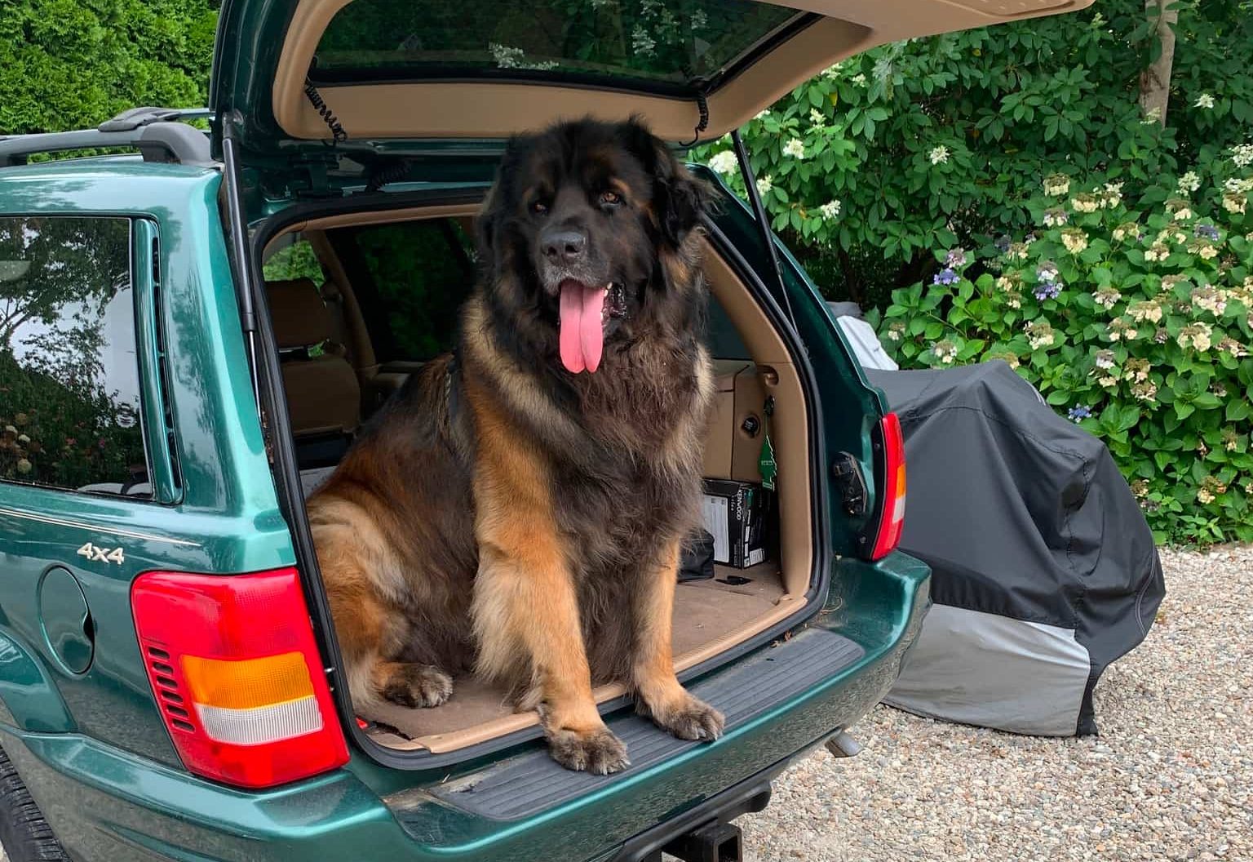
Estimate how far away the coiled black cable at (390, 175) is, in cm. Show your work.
Edges: (366, 185), (409, 165)
Real size ~ 11.8 cm
Size in pixels = sqrt((409 - 366)**2 + (185 - 165)**2) = 47 px
Focal length ~ 1070 px
Distance = focal length * real size / size in pixels = 1070 * 11.8 / 47 = 268.6 cm
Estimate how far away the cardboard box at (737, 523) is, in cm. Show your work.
Edges: (737, 481), (737, 568)
Real size ~ 27.0 cm
Size in pixels = 568 - 481 = 87 px
Distance = focal length * real size / size in pixels = 1070 * 27.0 / 87 = 332.1 cm
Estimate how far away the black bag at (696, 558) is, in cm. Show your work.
Edges: (697, 528), (697, 580)
Real size ~ 16.2 cm
Size in pixels = 580 - 528 = 52 px
Distance = focal length * real size / size in pixels = 1070 * 16.2 / 52 = 333.3 cm
